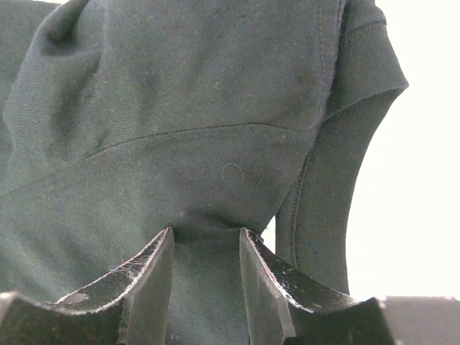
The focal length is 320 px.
Input: If the goal is to get the cloth at (116, 121) nearer the photo's vertical midline, should I tap its right or left side?
Output: left
Input: To slide the sleeve at (369, 80) away from the centre of the photo, which side of it should you push on, left or right?
Output: left
Input: Suppose another picture is butted against this photo's left edge. Is the cloth at (116, 121) nearer that shared border than the opposite edge?
Output: yes
Input: Should the gripper head left in the camera's view if it wants to get sideways closer to the sleeve at (369, 80)?
Output: no
